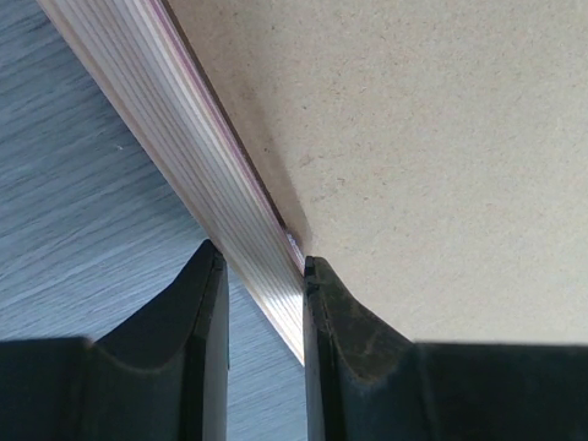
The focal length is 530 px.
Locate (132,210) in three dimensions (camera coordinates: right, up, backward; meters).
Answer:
(-0.043, 0.003, -0.140)

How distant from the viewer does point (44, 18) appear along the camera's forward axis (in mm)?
99

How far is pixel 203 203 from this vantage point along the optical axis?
131 mm

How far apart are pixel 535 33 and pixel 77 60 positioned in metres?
0.11

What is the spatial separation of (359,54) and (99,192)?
0.07 metres

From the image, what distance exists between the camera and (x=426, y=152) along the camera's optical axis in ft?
0.51

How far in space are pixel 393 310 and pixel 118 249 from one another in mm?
110

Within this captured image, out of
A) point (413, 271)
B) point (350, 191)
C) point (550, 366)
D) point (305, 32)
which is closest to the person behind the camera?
point (550, 366)

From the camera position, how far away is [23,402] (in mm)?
36

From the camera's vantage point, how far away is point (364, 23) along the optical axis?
119 millimetres

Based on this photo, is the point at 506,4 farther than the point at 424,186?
No

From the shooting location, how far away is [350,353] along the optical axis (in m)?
0.08

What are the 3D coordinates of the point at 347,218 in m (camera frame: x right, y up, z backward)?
(0.016, 0.001, -0.165)

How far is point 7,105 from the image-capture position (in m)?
0.11

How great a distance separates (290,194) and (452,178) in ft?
0.17

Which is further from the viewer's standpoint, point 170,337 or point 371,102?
point 371,102

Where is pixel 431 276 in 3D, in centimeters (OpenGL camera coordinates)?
(5.1, -2.1, -19.9)

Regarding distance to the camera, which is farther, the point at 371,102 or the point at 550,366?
the point at 371,102

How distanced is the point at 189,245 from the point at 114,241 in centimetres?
2.2

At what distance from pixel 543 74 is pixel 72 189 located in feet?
0.42

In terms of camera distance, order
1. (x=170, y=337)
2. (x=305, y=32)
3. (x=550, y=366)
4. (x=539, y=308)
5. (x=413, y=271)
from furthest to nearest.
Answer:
(x=539, y=308) → (x=413, y=271) → (x=305, y=32) → (x=170, y=337) → (x=550, y=366)

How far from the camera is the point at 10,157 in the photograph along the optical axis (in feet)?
0.39

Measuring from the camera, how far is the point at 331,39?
119mm
